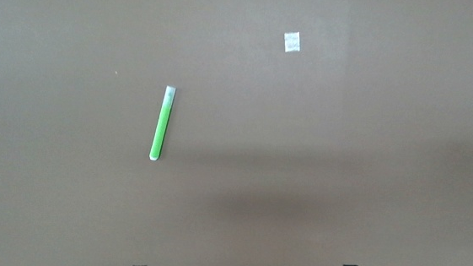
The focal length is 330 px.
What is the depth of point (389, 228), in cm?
57.8
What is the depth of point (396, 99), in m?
0.538
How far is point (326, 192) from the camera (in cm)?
57.1
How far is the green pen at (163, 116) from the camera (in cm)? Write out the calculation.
Real size ≈ 13.1 cm
Edge pixels: (153, 159), (171, 86)
Apparent size = √((171 - 153)² + (159 - 86)²) = 75 px
Depth = focal length × real size / apparent size = 330 × 13.1 / 75 = 57.6 cm
